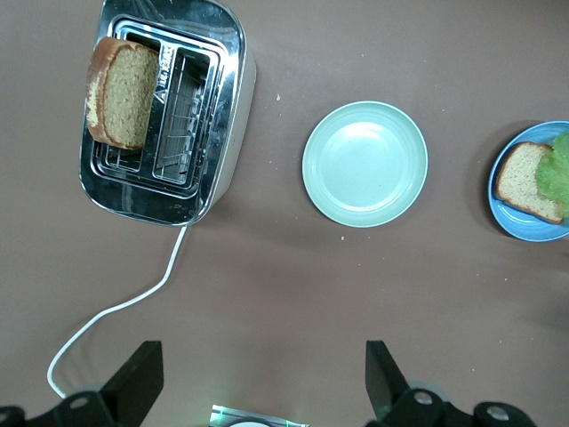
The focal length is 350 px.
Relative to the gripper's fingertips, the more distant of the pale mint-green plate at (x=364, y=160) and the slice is the pale mint-green plate.
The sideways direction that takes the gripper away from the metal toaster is right.
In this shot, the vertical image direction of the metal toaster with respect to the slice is down.
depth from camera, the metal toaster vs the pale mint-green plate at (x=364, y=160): closer
